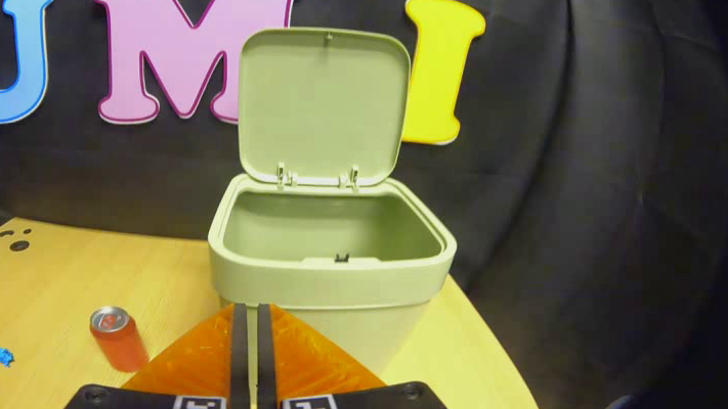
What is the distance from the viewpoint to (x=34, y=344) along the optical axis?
266 millimetres

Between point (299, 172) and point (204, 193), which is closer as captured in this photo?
point (299, 172)

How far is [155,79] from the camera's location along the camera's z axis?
415 mm

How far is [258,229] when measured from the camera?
376mm

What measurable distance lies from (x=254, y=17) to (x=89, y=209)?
22.65 inches

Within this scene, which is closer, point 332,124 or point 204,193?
point 332,124

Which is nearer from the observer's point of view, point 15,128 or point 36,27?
point 36,27

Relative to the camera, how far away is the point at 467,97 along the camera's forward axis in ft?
1.90

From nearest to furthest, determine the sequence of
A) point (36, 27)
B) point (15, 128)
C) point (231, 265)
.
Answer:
point (231, 265)
point (36, 27)
point (15, 128)

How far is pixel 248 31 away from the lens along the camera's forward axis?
417mm

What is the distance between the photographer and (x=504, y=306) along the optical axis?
0.77 meters

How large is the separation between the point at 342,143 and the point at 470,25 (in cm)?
38.1

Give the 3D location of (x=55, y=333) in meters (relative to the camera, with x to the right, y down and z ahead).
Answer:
(-0.441, 0.262, 0.308)

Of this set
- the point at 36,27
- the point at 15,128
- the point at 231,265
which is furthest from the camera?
the point at 15,128

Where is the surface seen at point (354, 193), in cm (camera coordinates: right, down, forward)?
(-1.0, -1.4, 38.1)

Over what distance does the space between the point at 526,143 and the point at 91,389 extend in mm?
796

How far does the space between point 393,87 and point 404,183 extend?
318mm

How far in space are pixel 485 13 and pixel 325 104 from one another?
420 mm

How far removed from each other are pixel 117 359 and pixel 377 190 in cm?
39.7

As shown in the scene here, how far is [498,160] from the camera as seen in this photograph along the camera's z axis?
68.0 cm

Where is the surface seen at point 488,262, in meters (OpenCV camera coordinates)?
(0.350, 0.178, 0.841)

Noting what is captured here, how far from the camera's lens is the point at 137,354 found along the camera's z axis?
0.31 metres

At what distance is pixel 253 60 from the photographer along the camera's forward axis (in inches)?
12.05
